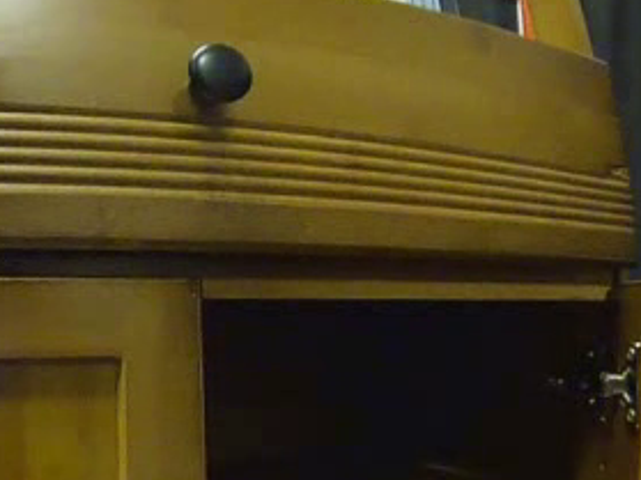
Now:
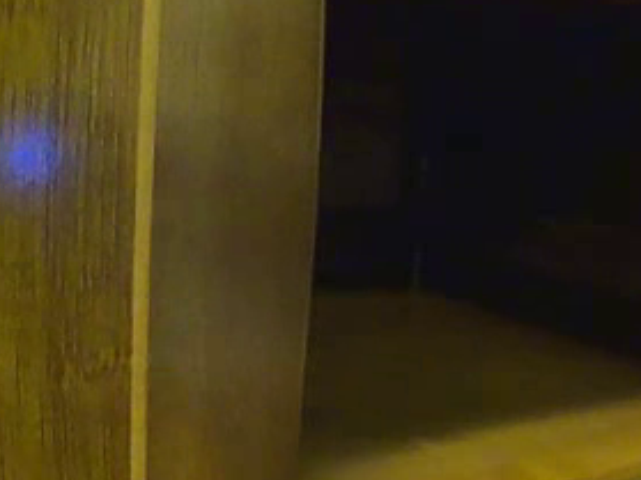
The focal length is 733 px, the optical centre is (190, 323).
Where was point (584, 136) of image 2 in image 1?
[446, 398]
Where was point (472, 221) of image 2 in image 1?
[374, 460]
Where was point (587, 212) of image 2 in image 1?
[451, 455]
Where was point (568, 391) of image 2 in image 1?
out of view
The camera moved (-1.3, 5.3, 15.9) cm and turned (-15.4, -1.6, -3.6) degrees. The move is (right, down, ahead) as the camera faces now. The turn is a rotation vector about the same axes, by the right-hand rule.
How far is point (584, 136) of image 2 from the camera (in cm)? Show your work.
Match in image 1: (446, 398)
Lens distortion: too large to triangulate
Estimated depth ≈ 35.1 cm
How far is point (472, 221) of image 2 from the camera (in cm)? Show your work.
Match in image 1: (374, 460)
Lens distortion: too large to triangulate
Estimated depth ≈ 43.9 cm
